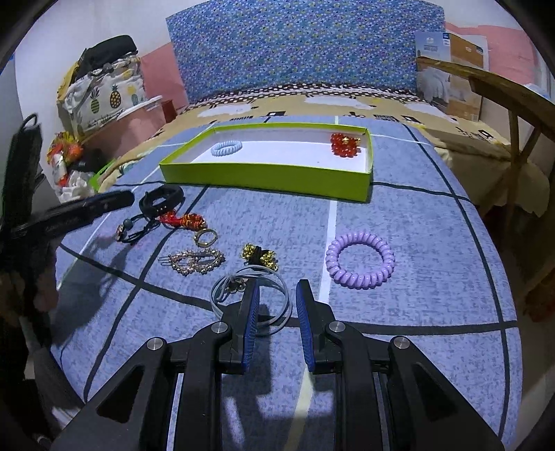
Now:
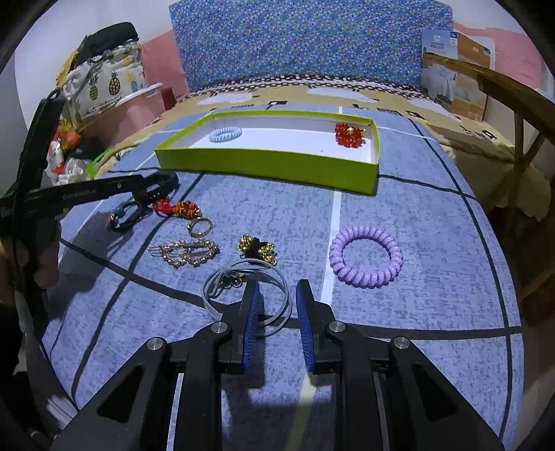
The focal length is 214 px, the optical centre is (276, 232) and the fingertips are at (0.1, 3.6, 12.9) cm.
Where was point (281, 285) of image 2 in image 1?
[282, 288]
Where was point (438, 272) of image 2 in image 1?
[429, 272]
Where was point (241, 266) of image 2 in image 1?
[245, 272]
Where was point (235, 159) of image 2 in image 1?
[236, 173]
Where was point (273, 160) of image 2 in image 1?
[272, 173]
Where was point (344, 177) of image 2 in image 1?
[339, 187]
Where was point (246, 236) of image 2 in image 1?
[249, 244]
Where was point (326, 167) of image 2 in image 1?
[322, 177]
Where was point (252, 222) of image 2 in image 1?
[254, 232]
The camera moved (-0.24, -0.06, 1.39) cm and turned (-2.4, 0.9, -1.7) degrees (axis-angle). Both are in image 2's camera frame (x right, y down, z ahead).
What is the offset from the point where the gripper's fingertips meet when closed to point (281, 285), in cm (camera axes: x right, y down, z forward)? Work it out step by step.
In image 1: (282, 288)
Lens distortion: small
Corrected for the turn = (282, 288) rotated by (2.4, -0.9, 1.7) degrees = (277, 279)
Shift in y = 279 − 285 = -6 px, too small to triangulate
Estimated depth ≈ 13.3 cm
Right of the camera = (x − centre x) × depth / focal length = (281 − 276) × 13.3 / 214 = 0.3 cm
Down from the camera = (y − centre y) × depth / focal length = (285 − 232) × 13.3 / 214 = 3.3 cm
Offset = (right, down, depth) − fingertips = (0.3, 3.3, 13.3) − (0.1, 3.6, 12.9) = (0.2, -0.3, 0.4) cm
Between the fingers? yes
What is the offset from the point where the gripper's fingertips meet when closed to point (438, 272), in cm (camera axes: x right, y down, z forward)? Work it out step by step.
In image 1: (429, 272)
Lens distortion: too large to triangulate
Estimated depth ≈ 12.3 cm
Right of the camera ≈ 12.0 cm
Down from the camera ≈ 3.0 cm
Offset = (right, down, depth) − fingertips = (12.0, 3.0, 12.3) − (0.1, 3.6, 12.9) = (11.9, -0.6, -0.6) cm
Between the fingers? no
